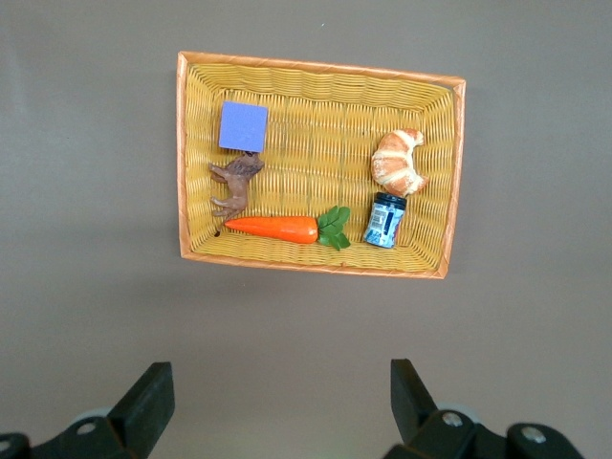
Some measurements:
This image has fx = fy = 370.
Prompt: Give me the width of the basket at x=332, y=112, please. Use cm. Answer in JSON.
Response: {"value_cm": 39.2}

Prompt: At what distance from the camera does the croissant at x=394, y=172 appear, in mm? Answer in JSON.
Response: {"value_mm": 532}

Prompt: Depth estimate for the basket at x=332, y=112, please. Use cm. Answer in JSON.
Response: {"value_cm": 56.2}

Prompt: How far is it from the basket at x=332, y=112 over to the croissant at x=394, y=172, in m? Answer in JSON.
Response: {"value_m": 0.133}

